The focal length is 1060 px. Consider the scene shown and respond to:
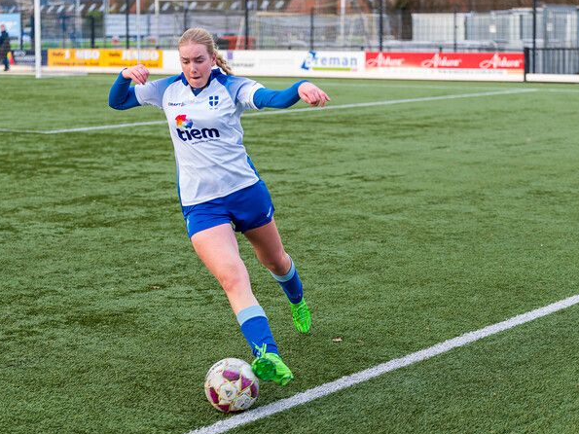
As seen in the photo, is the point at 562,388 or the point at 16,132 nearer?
the point at 562,388

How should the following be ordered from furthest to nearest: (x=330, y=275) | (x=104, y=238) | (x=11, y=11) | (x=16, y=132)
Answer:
(x=11, y=11) > (x=16, y=132) > (x=104, y=238) > (x=330, y=275)

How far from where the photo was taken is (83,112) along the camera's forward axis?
2189 cm

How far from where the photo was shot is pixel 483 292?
7.01 meters

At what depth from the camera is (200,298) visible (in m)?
6.93

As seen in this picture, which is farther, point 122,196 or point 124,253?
point 122,196

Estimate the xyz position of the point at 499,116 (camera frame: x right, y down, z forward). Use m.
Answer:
(4.05, -1.94, 20.37)

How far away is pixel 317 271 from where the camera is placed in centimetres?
773

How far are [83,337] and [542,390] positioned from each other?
2592 millimetres

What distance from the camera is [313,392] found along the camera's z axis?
503 cm

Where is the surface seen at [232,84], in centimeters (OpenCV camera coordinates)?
(-29, -68, 544)

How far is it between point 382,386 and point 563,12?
107ft

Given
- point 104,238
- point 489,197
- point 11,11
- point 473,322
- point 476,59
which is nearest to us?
point 473,322

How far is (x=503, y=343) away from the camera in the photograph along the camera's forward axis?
227 inches

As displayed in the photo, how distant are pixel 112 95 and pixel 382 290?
2.38 meters

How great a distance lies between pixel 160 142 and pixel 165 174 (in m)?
3.58

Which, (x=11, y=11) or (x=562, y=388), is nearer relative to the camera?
(x=562, y=388)

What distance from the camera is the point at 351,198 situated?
11.0 m

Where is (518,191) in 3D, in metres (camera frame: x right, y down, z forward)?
(2.46, -0.28, 11.36)

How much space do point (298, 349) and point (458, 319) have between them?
111 cm

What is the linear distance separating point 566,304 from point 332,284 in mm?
1610

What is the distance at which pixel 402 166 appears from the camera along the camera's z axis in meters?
13.3

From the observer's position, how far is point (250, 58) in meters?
37.3
